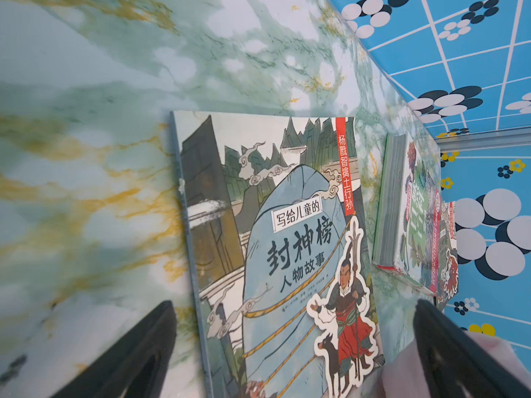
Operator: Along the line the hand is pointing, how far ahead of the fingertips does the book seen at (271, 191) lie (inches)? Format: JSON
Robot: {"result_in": 3.3}
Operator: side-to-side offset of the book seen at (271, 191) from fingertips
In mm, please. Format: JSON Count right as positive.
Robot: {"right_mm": -12}
